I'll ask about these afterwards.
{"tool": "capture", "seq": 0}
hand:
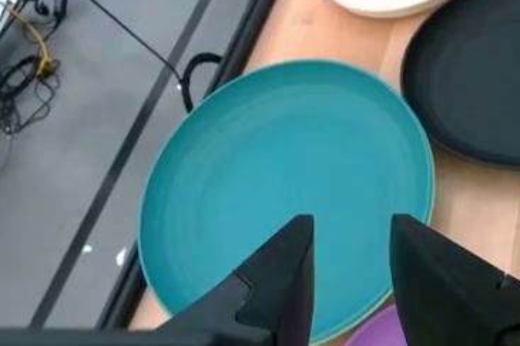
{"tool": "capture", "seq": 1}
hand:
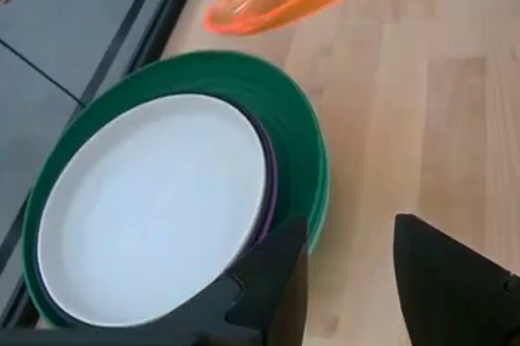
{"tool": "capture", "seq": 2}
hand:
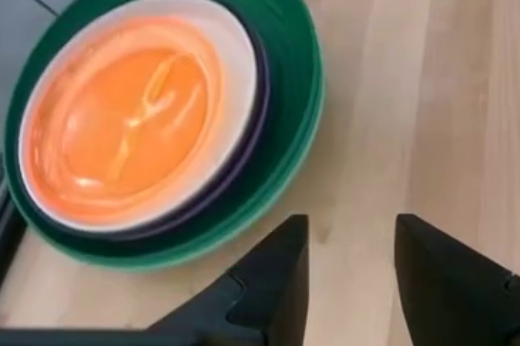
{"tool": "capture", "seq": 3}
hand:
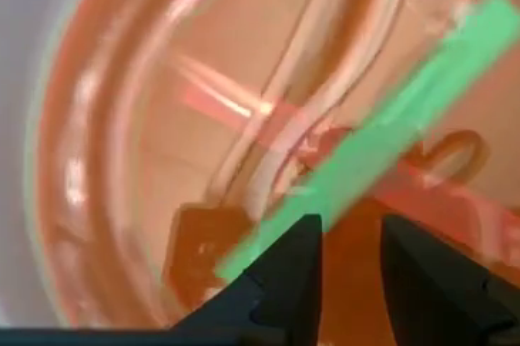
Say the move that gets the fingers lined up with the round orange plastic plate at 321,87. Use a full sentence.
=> The in-plane displacement between the gripper axis and the round orange plastic plate at 321,87 amounts to 7mm to the left and 34mm up.
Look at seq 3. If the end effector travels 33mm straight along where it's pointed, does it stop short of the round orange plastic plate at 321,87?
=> No.
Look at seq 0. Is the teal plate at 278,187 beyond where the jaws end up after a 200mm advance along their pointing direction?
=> Yes.
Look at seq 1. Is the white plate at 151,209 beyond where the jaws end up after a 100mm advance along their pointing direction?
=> Yes.
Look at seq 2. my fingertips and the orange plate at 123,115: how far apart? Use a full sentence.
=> The Euclidean distance from the gripper fingertips to the orange plate at 123,115 is 277mm.
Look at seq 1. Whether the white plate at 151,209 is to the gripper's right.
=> No.
